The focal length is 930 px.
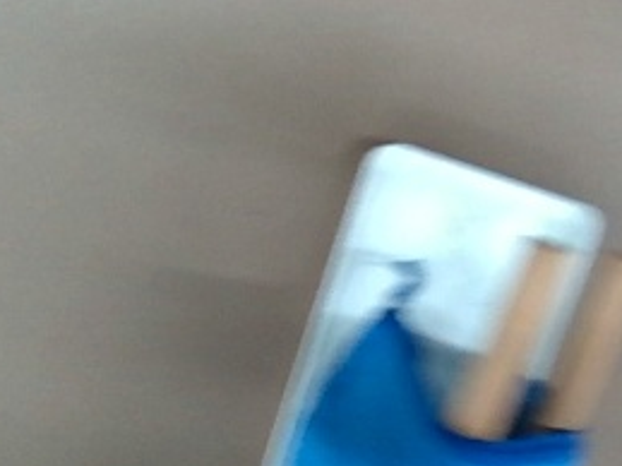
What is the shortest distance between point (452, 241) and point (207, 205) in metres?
0.10

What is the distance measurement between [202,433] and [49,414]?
64mm

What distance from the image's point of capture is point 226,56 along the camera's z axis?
1.255ft

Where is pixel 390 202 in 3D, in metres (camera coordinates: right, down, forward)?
(0.034, -0.012, 0.396)

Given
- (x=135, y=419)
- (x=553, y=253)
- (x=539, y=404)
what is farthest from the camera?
(x=135, y=419)

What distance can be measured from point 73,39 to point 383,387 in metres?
0.18

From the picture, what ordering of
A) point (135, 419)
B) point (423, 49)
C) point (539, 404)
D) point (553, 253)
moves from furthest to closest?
point (135, 419), point (423, 49), point (539, 404), point (553, 253)

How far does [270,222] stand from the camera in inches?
15.70

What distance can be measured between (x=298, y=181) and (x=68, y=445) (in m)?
0.15

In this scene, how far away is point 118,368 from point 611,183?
23.0 cm

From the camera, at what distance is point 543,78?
1.294 ft

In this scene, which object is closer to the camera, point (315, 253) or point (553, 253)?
point (553, 253)

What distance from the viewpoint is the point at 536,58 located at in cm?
39.2

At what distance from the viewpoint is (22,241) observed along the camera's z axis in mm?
392

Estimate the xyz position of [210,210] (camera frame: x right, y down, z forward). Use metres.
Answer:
(-0.040, -0.009, 0.396)

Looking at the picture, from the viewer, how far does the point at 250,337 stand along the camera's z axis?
409mm

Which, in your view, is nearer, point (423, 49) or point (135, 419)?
point (423, 49)

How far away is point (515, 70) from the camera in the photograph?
0.39m

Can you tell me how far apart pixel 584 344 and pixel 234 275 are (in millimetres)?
156

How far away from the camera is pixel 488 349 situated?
0.28 meters

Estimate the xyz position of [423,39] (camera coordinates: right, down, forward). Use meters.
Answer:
(0.047, -0.079, 0.387)

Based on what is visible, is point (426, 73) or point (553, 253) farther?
point (426, 73)

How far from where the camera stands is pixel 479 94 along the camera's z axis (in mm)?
394
